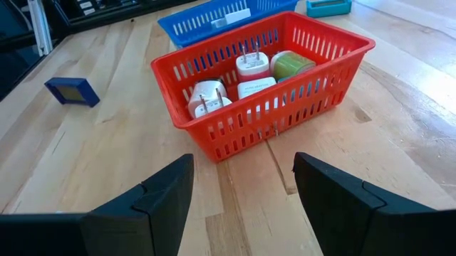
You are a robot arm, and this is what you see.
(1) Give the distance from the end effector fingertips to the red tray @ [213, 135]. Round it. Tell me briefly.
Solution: About 0.06m from the red tray @ [213, 135].
